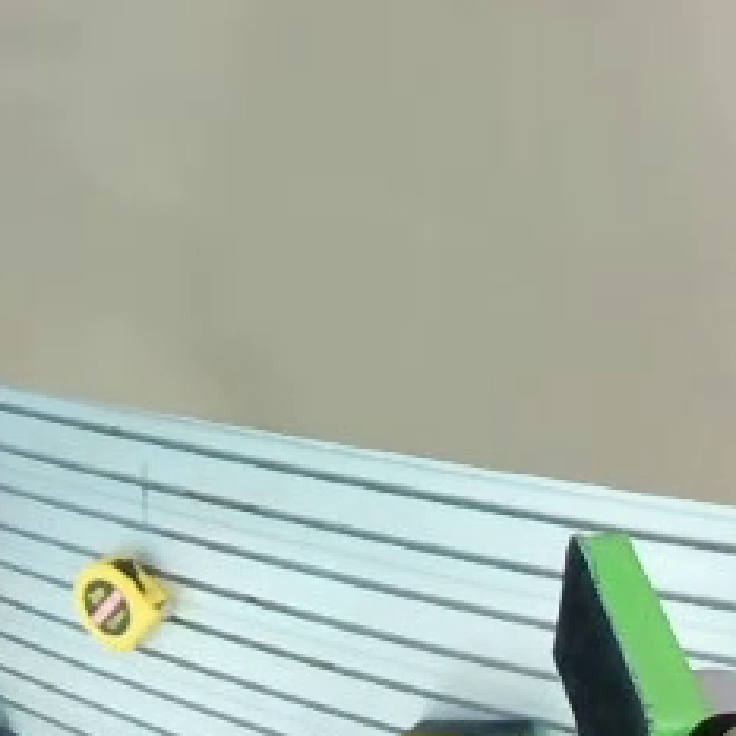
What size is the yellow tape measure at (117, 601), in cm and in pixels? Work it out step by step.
True size: about 5.8 cm
Endpoints: (85, 568), (147, 631)
Size in pixels = sqrt((147 - 85)^2 + (631 - 568)^2) = 88 px
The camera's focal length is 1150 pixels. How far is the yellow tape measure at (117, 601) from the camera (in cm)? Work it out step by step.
Depth = focal length * true size / size in pixels = 1150 * 5.8 / 88 = 75.8 cm
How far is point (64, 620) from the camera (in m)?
0.77
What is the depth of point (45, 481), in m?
0.76
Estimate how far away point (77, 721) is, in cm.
78.4
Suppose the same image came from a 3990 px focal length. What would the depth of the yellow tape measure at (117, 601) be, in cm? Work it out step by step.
Depth = focal length * true size / size in pixels = 3990 * 5.8 / 88 = 263.0 cm
